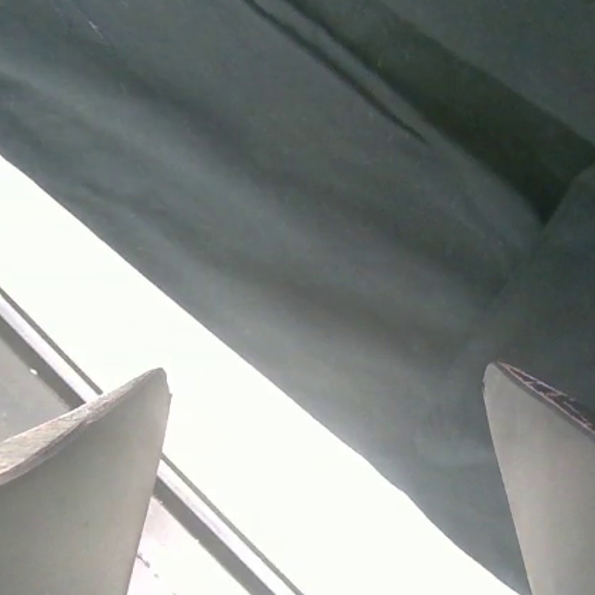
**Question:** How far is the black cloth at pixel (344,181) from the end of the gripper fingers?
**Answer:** 0.074m

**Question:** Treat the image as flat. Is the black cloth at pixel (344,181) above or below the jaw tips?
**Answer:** above

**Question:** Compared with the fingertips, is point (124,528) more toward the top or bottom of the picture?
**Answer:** bottom

